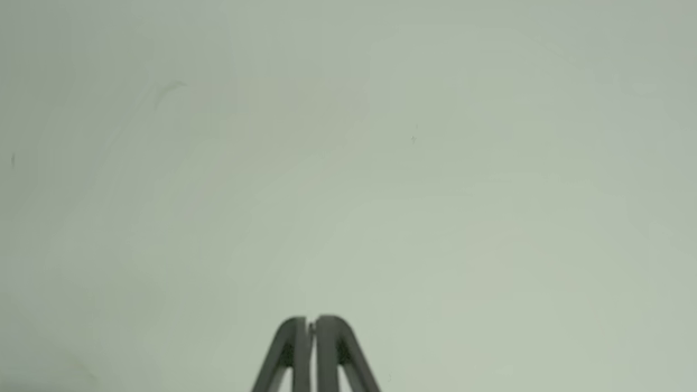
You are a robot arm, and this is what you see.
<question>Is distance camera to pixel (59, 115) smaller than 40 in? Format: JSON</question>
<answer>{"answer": true}</answer>
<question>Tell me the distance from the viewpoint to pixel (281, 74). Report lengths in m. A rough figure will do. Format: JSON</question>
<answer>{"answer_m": 0.54}</answer>
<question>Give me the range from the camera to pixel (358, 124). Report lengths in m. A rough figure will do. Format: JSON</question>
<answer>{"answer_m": 0.57}</answer>
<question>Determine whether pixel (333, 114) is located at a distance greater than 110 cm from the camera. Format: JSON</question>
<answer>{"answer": false}</answer>
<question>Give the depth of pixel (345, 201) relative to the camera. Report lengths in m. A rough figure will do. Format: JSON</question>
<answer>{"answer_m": 0.60}</answer>
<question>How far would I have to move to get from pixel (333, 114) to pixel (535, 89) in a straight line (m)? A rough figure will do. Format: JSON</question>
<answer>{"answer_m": 0.20}</answer>
